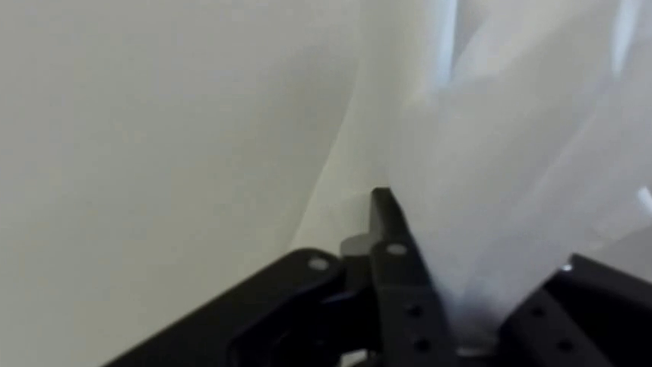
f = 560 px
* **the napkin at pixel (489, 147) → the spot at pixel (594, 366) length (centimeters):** 5.8
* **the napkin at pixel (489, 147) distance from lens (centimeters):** 13.1
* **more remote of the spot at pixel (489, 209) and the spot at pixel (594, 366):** spot at pixel (489, 209)
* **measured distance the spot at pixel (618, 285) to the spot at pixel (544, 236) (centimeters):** 1.7
